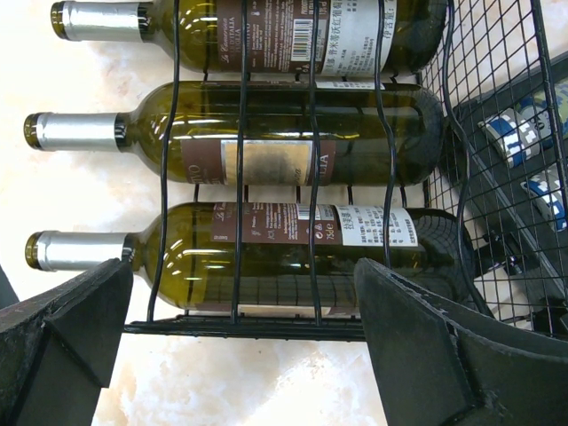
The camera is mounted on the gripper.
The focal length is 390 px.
Compared with the fingertips, the dark green wine bottle located at (195,287) sits off to the side by 3.0 cm to the left.
Compared with the fingertips, the wine rack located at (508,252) sits off to the side by 18.5 cm to the right.
